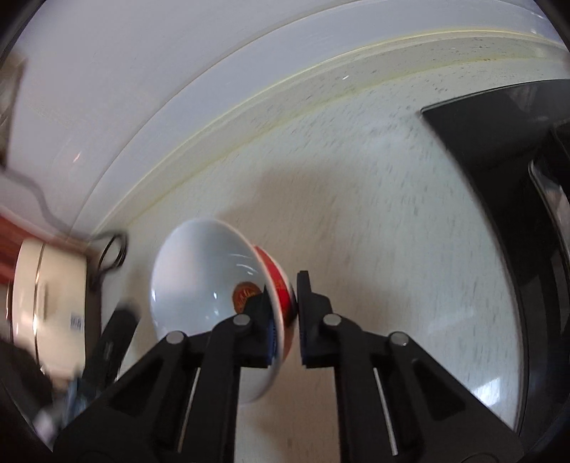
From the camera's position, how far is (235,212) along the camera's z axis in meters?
0.214

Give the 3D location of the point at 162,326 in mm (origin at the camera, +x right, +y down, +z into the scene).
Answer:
(-94, 79, 131)

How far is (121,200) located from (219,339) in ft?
1.125

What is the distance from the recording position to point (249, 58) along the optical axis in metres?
0.151

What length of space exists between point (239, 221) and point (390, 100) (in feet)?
0.657

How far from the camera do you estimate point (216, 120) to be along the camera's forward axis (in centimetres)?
20.7

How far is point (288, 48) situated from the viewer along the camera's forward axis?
0.147m

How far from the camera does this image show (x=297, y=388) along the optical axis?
129 millimetres

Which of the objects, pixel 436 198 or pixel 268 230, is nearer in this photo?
pixel 436 198

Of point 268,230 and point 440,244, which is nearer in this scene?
point 440,244

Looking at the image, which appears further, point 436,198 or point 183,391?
point 436,198

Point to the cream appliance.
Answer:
[49, 302]

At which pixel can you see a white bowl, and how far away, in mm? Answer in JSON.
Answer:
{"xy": [199, 277], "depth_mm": 148}

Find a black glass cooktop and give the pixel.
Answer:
(498, 160)

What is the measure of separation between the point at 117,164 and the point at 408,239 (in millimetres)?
338

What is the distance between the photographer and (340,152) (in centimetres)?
18.6

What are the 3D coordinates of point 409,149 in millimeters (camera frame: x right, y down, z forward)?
(106, -63, 158)

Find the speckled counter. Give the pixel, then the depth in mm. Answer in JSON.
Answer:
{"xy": [374, 213], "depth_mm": 154}

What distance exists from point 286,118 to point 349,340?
20.9cm

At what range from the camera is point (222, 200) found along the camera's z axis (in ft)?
0.752

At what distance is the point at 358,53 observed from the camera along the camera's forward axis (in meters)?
0.153
